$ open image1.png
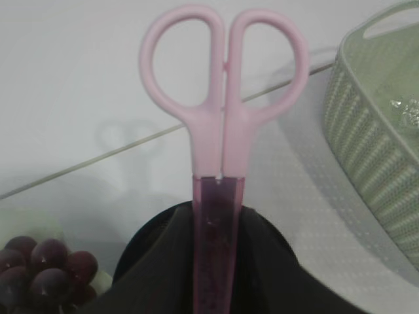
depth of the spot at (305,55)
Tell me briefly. The spot at (305,55) is at a depth of 3.9 inches.
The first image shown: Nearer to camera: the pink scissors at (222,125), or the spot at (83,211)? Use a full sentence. For the pink scissors at (222,125) versus the spot at (83,211), closer to the camera is the pink scissors at (222,125).
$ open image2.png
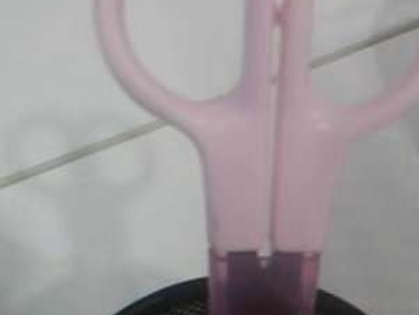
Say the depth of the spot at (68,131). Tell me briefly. The scene depth at the spot at (68,131) is 11.2 inches.
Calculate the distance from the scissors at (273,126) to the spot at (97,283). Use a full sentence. The 3D distance between the scissors at (273,126) and the spot at (97,283) comes to 6.4 inches.
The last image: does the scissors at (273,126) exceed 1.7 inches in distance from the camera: yes
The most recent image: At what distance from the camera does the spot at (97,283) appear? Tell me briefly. The spot at (97,283) is at a depth of 9.8 inches.
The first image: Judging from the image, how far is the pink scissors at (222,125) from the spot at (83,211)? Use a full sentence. The vector from the pink scissors at (222,125) to the spot at (83,211) has a length of 7.7 inches.
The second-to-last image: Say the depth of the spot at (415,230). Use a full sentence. The spot at (415,230) has a depth from the camera of 8.2 inches.
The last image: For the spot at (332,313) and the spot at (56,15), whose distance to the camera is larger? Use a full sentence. Looking at the spot at (332,313) and the spot at (56,15), the one further back is the spot at (56,15).
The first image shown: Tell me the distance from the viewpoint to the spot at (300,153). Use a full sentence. The spot at (300,153) appears at a camera distance of 11.4 inches.
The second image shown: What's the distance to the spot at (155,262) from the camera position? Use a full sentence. The camera is separated from the spot at (155,262) by 9.9 inches.
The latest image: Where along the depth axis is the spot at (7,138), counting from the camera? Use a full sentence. The spot at (7,138) has a depth from the camera of 11.1 inches.
